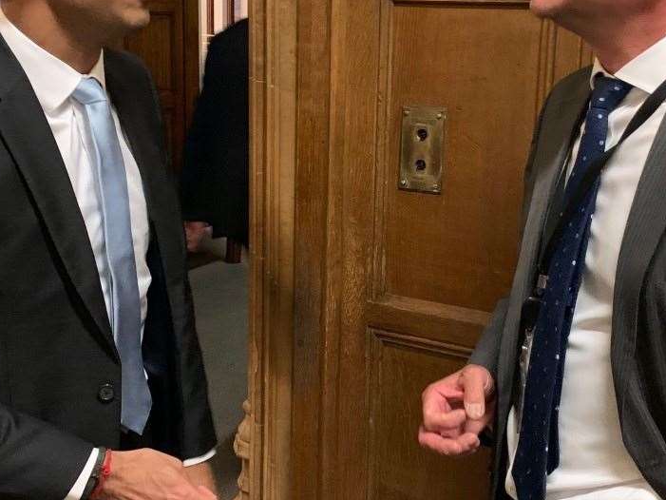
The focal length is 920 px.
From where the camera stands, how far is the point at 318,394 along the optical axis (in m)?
1.99

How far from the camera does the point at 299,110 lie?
6.09ft

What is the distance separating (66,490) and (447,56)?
0.99m

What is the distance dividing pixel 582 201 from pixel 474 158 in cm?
53

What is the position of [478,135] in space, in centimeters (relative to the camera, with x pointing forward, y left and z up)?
(169, -27, 21)

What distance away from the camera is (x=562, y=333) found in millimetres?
1216

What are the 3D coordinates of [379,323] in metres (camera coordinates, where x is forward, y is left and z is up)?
(1.89, -0.10, -0.15)

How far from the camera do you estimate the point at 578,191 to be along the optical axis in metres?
1.19

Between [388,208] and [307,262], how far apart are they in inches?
8.6

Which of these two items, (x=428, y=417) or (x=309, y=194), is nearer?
(x=428, y=417)

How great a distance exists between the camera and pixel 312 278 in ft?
6.34

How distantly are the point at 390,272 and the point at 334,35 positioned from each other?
49 cm

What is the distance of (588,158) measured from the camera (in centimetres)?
120

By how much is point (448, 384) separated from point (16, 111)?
2.41 feet

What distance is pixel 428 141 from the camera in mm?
1746

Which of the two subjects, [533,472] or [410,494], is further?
[410,494]

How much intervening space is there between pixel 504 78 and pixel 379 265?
18.2 inches

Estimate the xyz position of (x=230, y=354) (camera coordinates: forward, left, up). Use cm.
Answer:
(449, 49, -49)

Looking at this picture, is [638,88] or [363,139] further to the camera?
[363,139]

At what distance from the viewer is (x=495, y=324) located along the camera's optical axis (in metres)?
1.47

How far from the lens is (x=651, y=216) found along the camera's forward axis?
1079mm
